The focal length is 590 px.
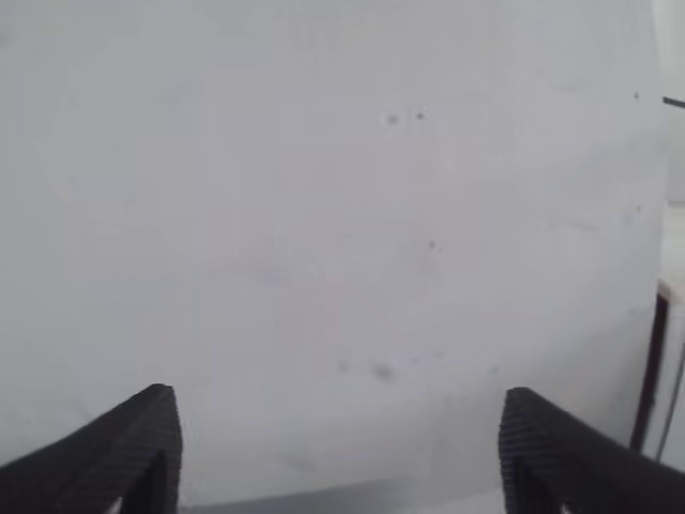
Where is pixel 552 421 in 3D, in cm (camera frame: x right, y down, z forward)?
(2.9, 2.2, 7.9)

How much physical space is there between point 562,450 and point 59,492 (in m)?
0.07

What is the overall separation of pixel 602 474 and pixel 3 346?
406 mm

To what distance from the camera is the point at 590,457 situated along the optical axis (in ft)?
0.21

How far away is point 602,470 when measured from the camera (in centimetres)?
6.2

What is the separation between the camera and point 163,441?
0.10 metres

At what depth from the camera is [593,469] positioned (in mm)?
64

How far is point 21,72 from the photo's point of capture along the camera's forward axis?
0.968 feet

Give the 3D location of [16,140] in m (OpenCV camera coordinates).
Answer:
(-0.213, -0.083, 0.310)

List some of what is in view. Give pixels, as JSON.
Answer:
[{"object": "pale wall", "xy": [321, 214]}]

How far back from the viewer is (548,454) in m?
0.08

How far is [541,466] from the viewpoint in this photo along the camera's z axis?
0.08 meters

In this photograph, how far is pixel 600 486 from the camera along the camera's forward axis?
0.06 metres
